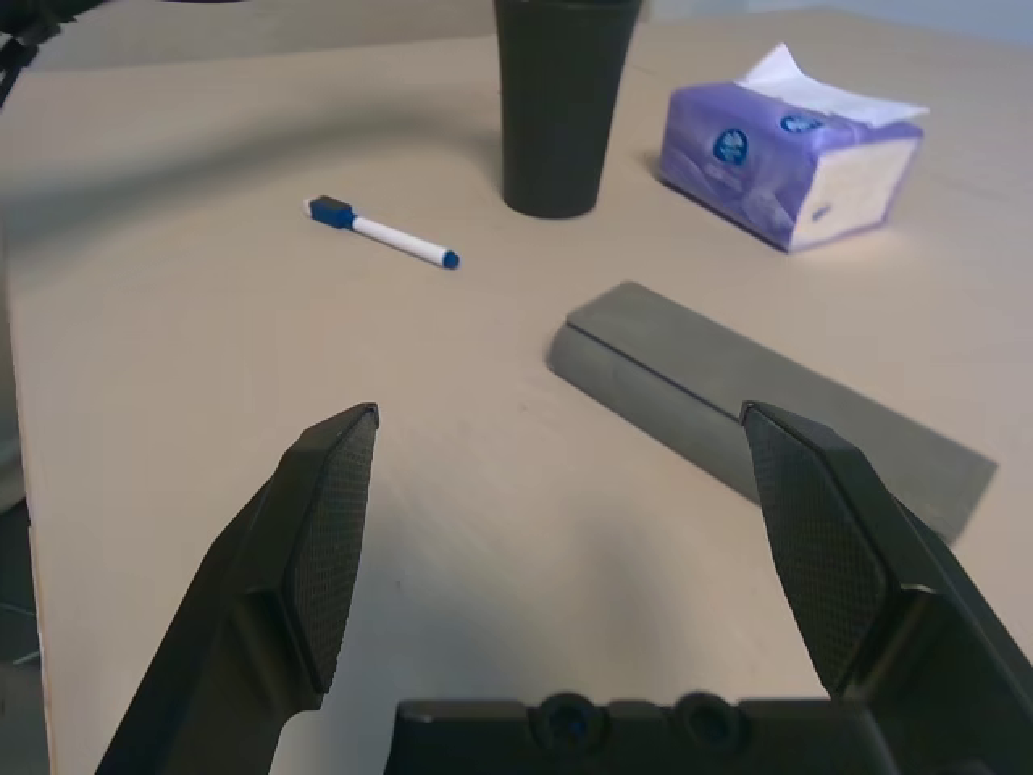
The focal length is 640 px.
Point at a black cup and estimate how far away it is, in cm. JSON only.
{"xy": [560, 47], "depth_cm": 31.8}
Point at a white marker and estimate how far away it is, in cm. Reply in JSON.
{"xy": [328, 210], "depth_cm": 36.9}
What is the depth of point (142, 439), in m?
0.240
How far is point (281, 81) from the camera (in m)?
0.577
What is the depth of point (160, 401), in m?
0.257
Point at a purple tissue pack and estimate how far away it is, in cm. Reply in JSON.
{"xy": [798, 157], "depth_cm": 33.6}
